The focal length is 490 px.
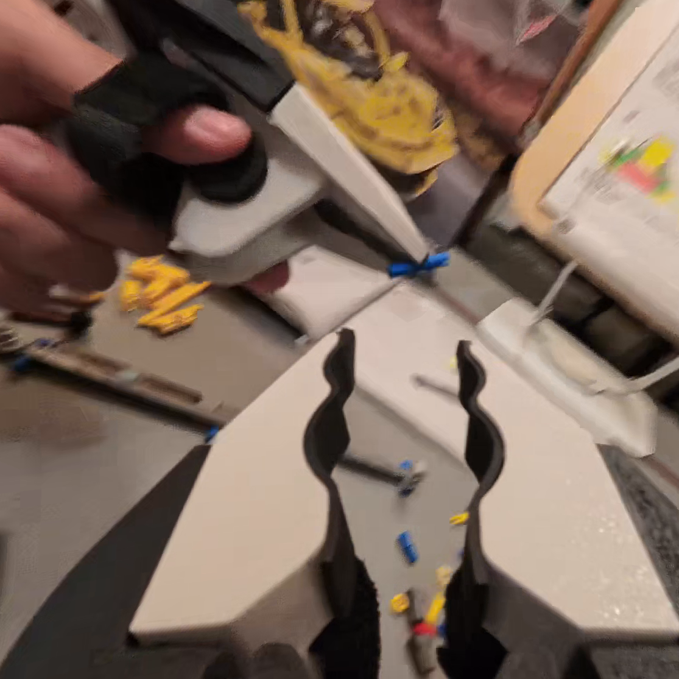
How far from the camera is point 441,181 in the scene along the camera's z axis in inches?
19.49

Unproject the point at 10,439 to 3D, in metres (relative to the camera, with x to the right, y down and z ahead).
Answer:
(-0.131, 0.043, 0.220)

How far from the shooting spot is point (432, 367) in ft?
1.320

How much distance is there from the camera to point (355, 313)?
418 millimetres

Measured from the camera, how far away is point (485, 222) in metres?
3.665

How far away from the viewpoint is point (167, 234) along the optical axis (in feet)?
0.623

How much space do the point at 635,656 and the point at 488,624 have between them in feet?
0.070

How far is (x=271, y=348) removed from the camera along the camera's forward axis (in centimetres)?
34.1

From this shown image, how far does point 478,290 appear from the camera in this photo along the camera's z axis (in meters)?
0.614

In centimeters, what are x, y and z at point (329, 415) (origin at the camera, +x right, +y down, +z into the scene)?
(-0.1, 1.7, 10.3)

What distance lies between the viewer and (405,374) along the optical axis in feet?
1.242

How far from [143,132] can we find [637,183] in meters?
0.422

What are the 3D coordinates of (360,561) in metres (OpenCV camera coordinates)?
(0.012, 0.109, 0.230)

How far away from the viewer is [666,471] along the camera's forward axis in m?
0.453
